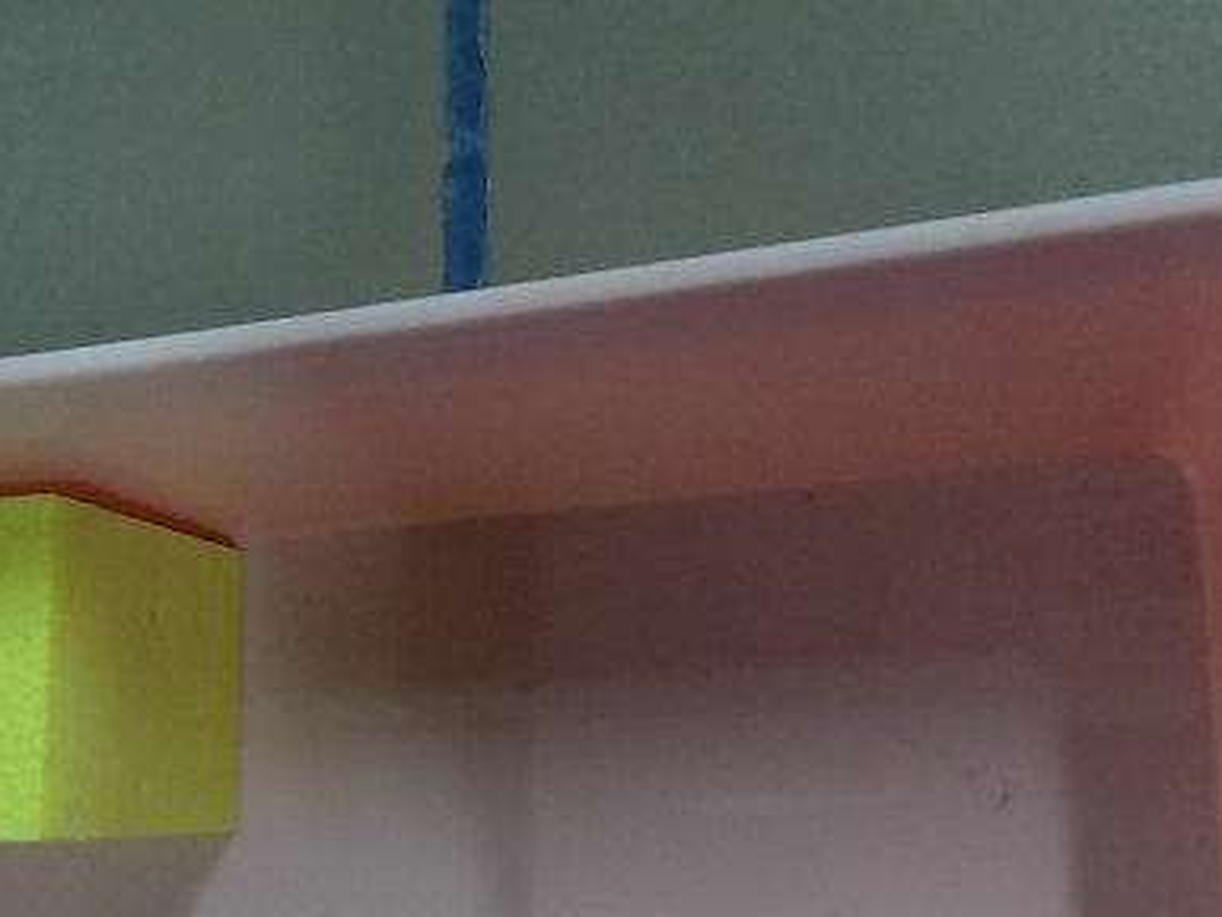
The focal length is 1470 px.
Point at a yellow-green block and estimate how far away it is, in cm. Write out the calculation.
Pixel: (1, 667)
Opposite edges: (6, 498), (6, 838)
Apparent size = 838 - 498 = 340 px
Actual size ≈ 6.1 cm
Distance = focal length · actual size / apparent size = 1470 · 6.1 / 340 = 26.4 cm
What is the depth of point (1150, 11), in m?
0.28
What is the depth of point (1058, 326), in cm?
20.7
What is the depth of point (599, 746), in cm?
29.4
